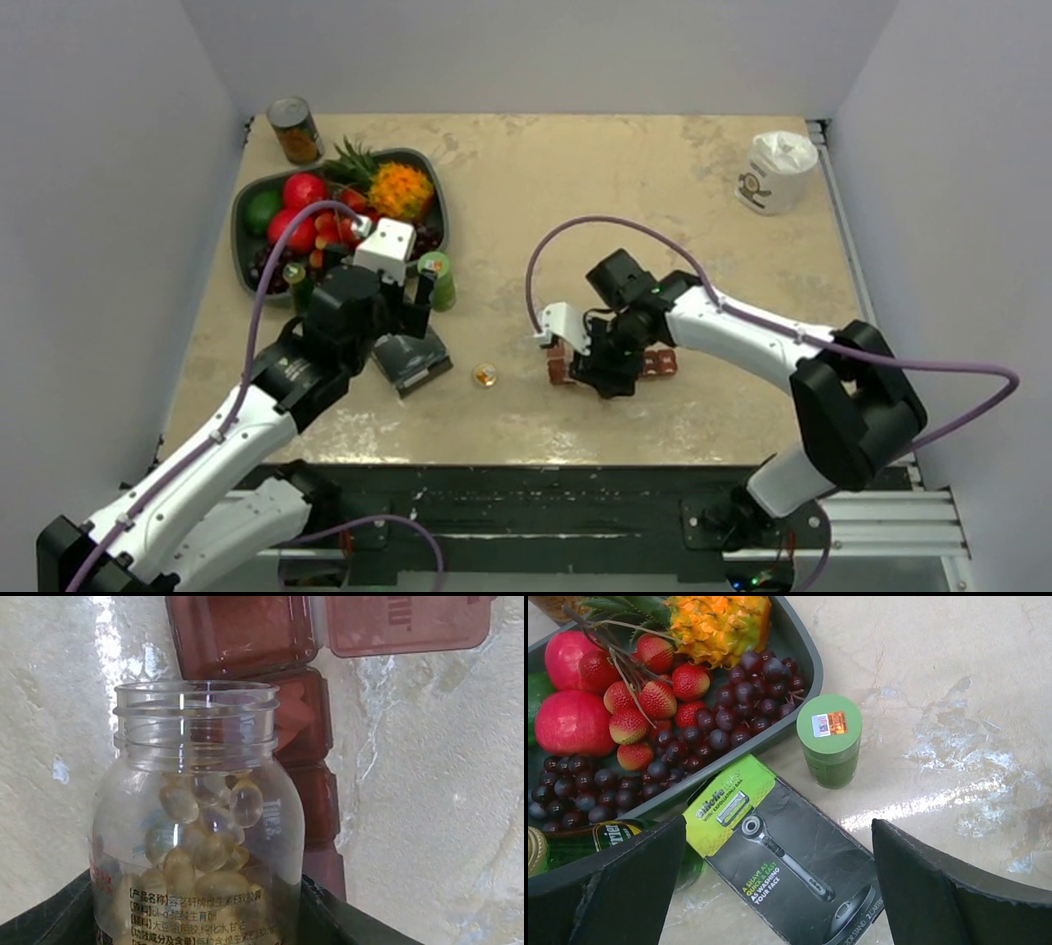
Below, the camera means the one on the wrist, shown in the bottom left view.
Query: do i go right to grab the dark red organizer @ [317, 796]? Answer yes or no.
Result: Yes
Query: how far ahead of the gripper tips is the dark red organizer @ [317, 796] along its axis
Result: 1.3 centimetres
